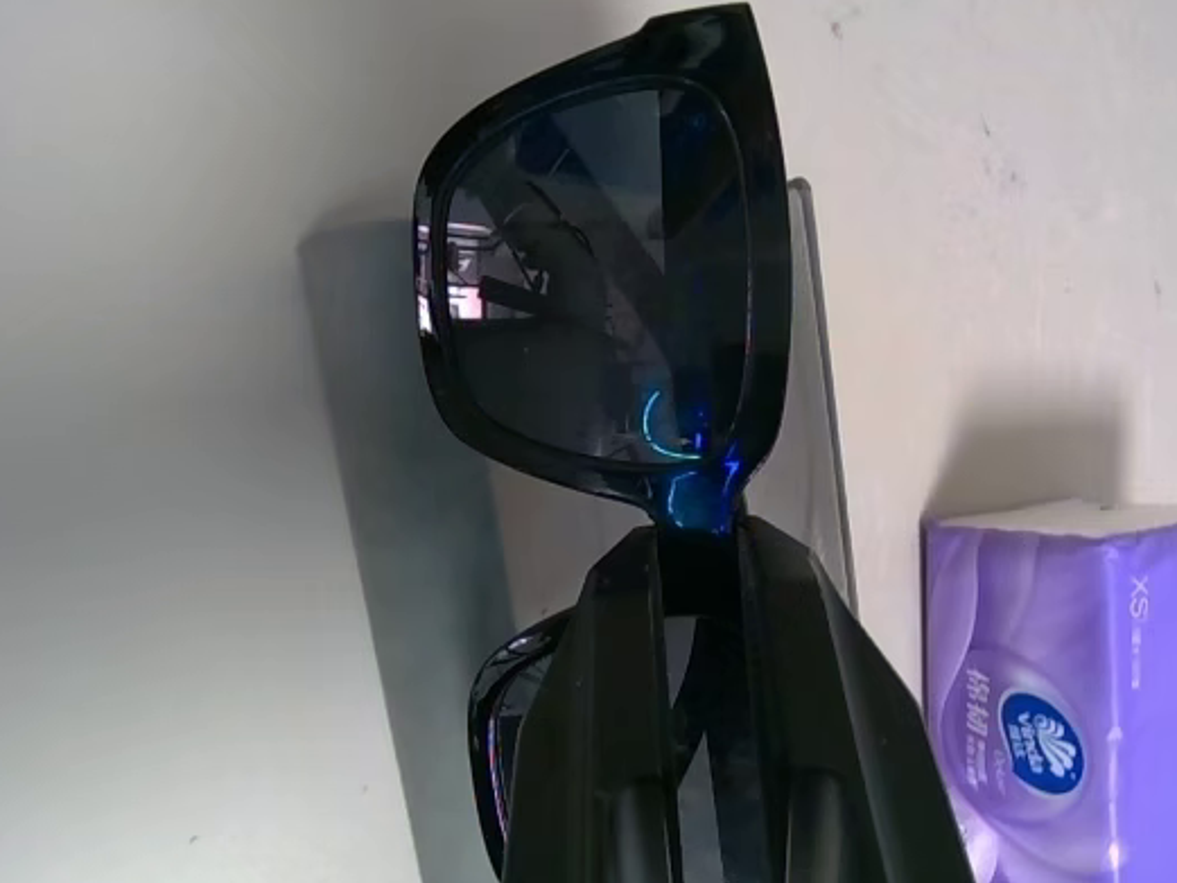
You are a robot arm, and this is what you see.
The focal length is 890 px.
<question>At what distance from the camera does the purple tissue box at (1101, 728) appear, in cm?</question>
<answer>Around 22.3 cm.</answer>
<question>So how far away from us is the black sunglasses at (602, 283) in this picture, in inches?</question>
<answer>Estimated at 4.9 in.</answer>
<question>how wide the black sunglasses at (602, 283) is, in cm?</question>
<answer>Close to 5.4 cm.</answer>
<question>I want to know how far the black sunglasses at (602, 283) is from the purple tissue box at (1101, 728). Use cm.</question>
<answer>18.0 cm or so.</answer>
